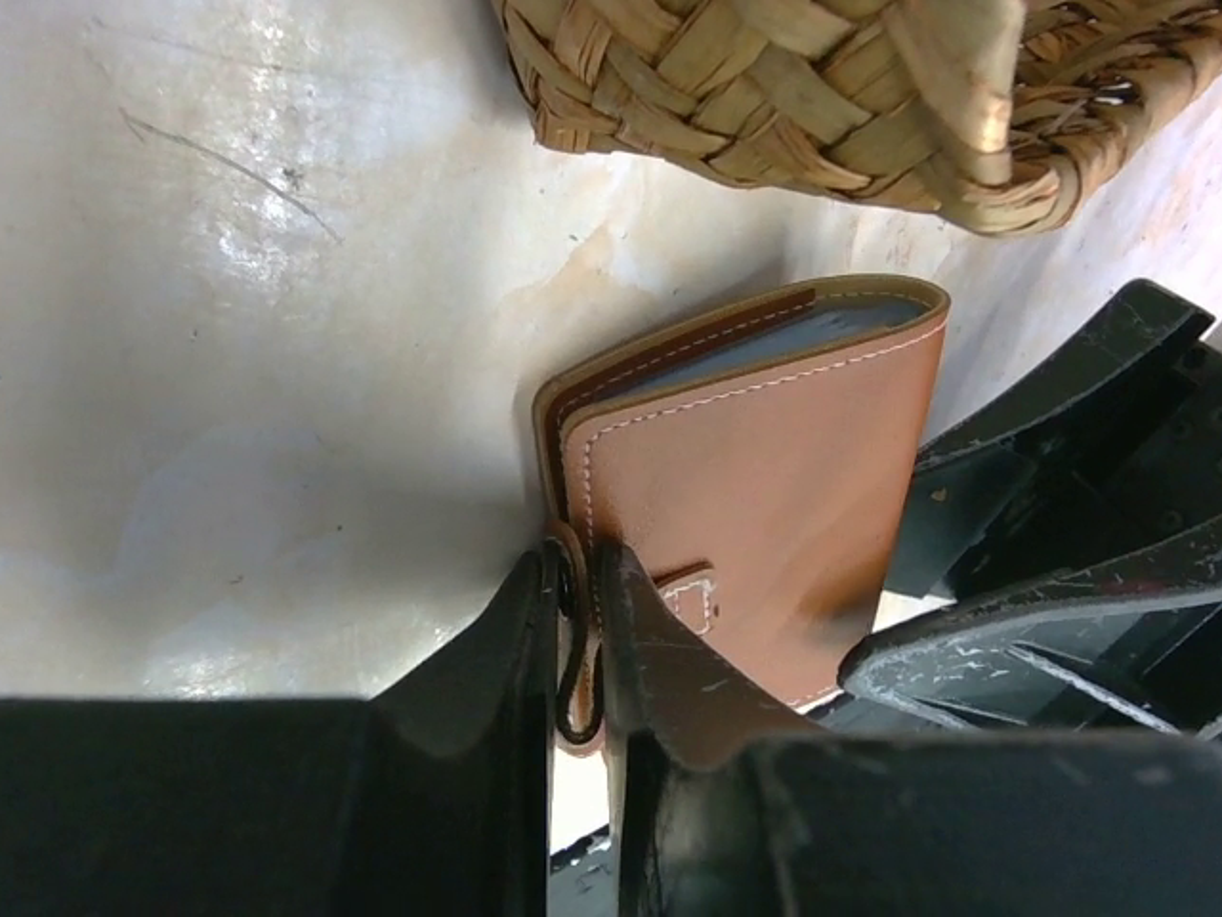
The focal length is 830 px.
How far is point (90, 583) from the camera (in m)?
0.10
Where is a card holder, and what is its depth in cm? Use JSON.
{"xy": [728, 434], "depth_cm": 13.7}
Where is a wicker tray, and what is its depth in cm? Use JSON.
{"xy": [959, 109], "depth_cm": 5.8}
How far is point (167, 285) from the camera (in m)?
0.09
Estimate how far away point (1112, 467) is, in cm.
21.5
